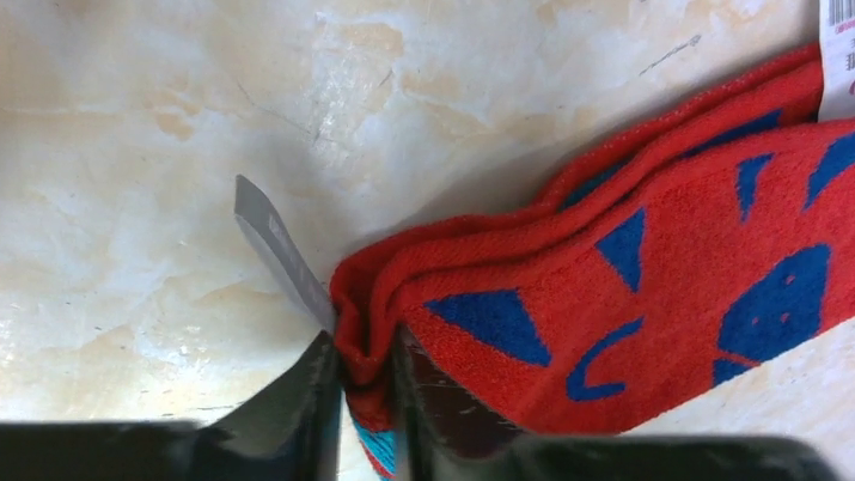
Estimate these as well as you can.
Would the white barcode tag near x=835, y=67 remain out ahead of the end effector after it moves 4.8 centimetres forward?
Yep
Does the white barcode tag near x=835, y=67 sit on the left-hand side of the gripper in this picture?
Nope
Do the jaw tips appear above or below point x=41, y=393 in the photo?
Above
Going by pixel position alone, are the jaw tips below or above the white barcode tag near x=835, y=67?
Below
